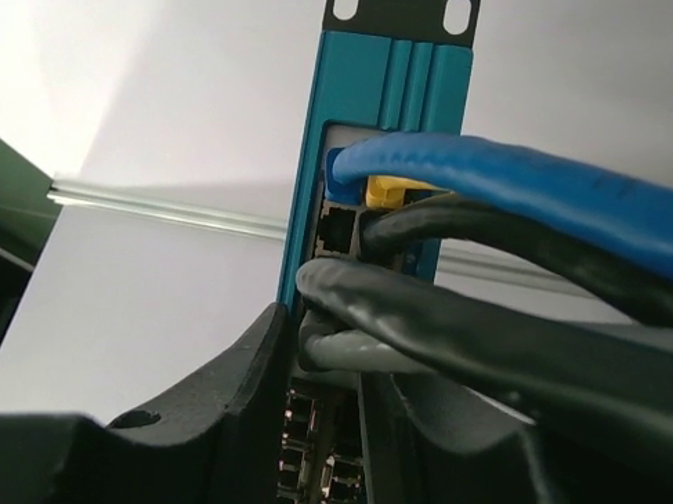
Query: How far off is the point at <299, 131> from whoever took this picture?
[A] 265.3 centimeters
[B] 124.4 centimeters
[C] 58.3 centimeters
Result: C
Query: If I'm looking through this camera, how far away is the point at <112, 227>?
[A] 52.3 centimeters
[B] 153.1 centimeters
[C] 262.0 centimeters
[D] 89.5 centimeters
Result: D
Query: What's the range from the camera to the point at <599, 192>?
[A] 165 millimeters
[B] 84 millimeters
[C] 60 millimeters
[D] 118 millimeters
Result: C
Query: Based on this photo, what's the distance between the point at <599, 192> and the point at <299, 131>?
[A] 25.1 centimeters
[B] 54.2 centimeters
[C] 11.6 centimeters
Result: B
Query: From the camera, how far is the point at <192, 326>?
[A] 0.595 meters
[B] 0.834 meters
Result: B
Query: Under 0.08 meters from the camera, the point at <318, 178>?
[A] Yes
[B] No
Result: B
